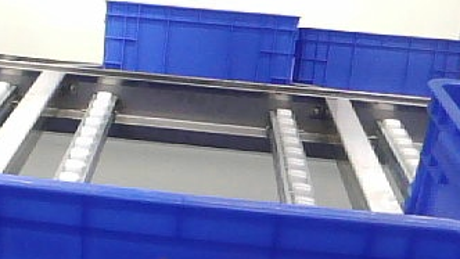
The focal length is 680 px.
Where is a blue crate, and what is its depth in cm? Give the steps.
Location: (154, 39)
Edges: (106, 35), (294, 50)
Size in the image = √((294 - 106)² + (50 - 35)²) = 189 px
Actual size ≈ 42.6 cm
Distance = focal length × actual size / size in the image = 680 × 42.6 / 189 = 153.3 cm
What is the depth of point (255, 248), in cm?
49.3
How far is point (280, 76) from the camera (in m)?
1.55
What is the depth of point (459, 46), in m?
1.91
